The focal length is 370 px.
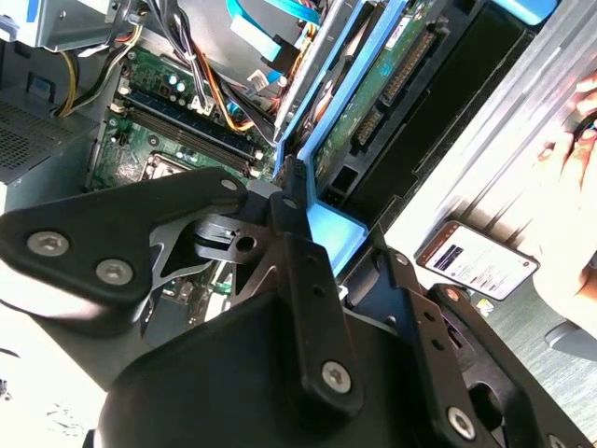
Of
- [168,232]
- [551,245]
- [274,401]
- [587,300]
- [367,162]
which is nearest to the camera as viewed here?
[274,401]

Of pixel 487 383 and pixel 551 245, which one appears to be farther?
pixel 551 245

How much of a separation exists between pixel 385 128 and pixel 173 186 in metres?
0.070

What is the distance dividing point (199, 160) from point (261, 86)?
120 mm

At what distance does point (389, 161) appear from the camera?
0.126m

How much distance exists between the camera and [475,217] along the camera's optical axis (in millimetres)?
462

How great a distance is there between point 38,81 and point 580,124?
56.2 cm

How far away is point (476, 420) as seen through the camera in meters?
0.069

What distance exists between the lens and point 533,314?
1.661 metres

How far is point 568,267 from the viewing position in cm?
48.1

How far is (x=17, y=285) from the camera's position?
0.199 feet

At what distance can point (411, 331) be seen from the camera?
0.085m

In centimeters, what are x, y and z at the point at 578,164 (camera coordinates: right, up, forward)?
(29.2, 5.9, 37.9)

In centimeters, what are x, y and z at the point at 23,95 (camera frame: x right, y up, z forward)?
(-27.9, 12.9, 37.3)

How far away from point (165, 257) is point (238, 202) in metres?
0.026

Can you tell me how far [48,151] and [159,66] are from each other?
12.8 centimetres

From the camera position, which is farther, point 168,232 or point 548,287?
point 548,287

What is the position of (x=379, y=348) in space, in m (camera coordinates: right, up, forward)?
(0.019, -0.029, 0.083)

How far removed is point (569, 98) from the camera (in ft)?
1.274

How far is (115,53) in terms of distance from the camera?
342mm

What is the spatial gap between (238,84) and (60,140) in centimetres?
17.6

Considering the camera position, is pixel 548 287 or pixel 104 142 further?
pixel 548 287

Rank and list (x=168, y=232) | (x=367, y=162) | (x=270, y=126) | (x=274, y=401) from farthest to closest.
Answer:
(x=270, y=126) > (x=367, y=162) > (x=168, y=232) > (x=274, y=401)
